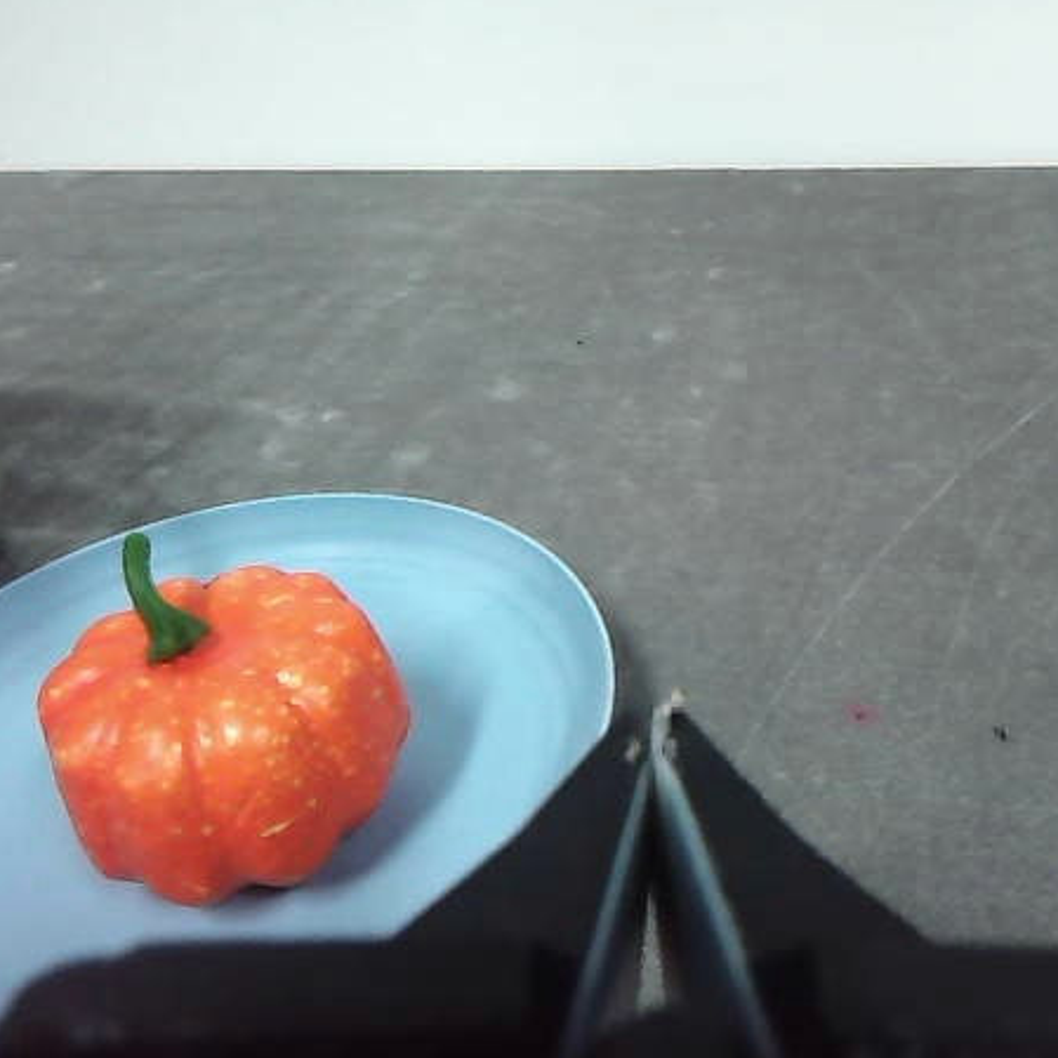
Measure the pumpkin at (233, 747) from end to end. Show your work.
Real size ≈ 7.6 cm
Endpoints: (186, 580), (273, 884)
Size in the image = sqrt((273 - 186)^2 + (884 - 580)^2) = 316 px
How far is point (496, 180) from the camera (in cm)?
73.5
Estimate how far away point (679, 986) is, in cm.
10.4
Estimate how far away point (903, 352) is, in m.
0.482
